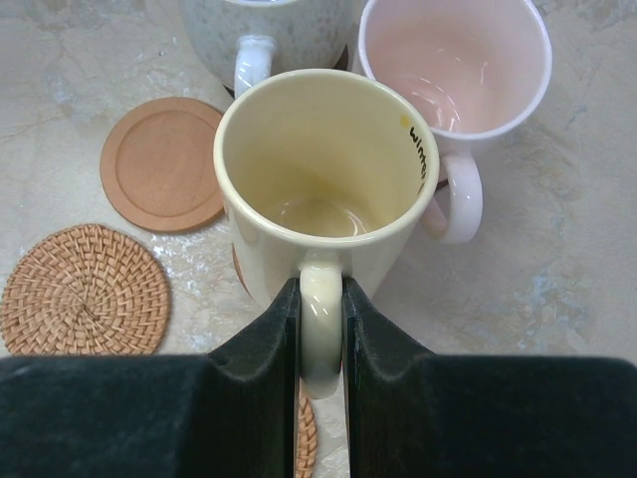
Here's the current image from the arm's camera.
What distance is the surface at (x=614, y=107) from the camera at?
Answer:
27.9 cm.
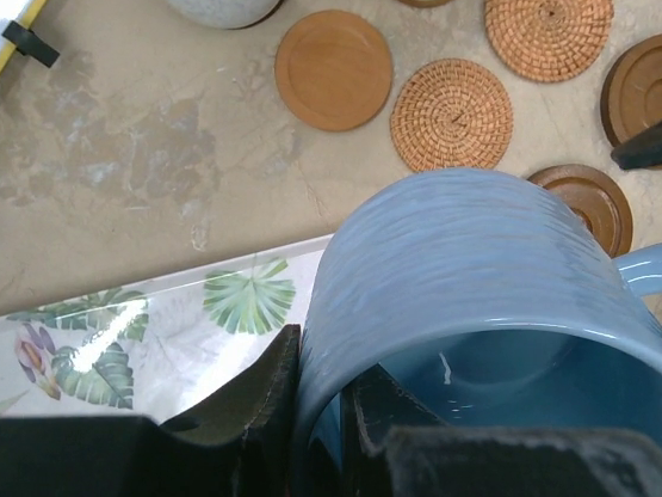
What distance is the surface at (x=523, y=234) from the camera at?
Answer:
10.4 cm.
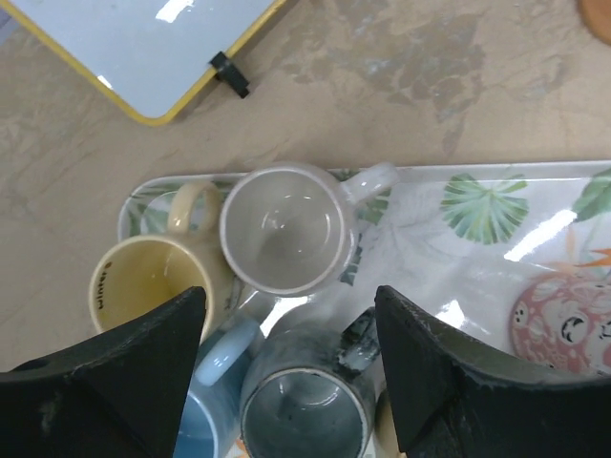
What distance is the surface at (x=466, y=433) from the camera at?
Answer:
6.5 cm.
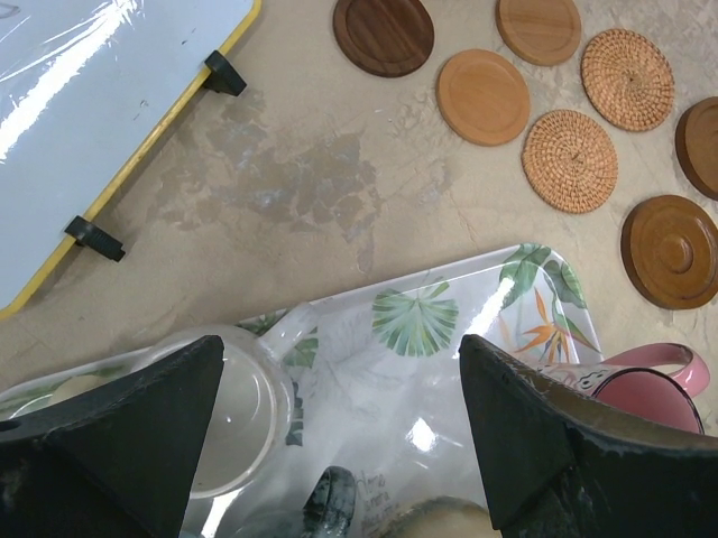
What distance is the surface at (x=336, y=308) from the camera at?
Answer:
32.6 cm.
